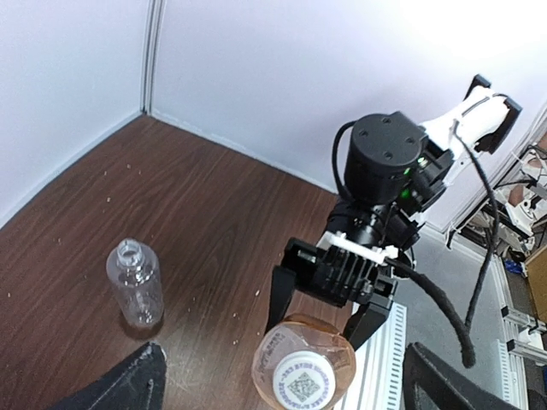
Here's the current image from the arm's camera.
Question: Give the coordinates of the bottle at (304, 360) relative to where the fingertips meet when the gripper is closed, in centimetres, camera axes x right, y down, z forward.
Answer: (1.0, 1.5, 2.7)

